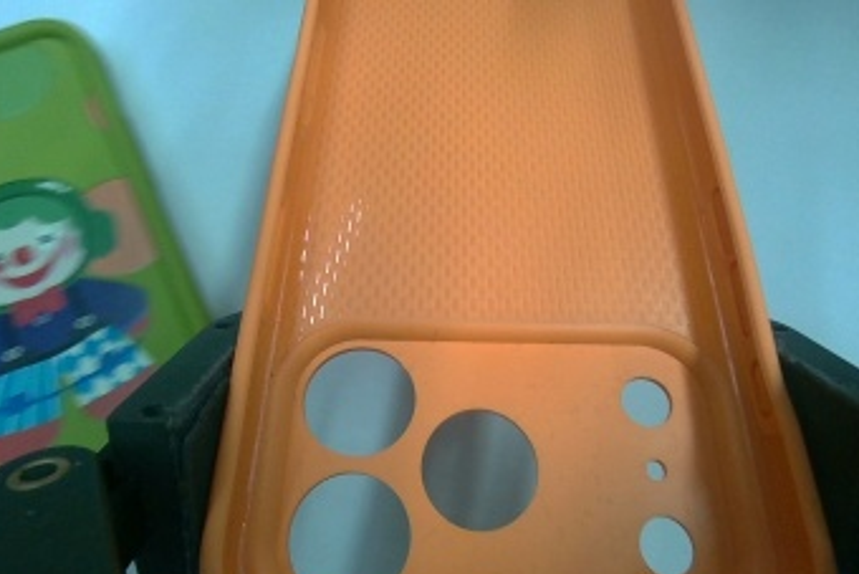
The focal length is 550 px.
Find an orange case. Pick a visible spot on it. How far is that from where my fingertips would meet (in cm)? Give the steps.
Where the fingertips would meet: at (489, 340), depth ≈ 11.4 cm
Orange case: at (488, 228), depth ≈ 8.9 cm
Forward = object depth − fingertip depth = 8.9 − 11.4 = -2.5 cm
Right of the fingertips ≈ -0.2 cm
Down from the fingertips ≈ -2.0 cm
Straight-line distance = √(forward² + right² + down²) = √((-2.5)² + (-0.2)² + (-2.0)²) = 3.2 cm
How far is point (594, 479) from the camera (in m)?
0.073
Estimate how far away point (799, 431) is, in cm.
6.9
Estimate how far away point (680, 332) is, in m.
0.081
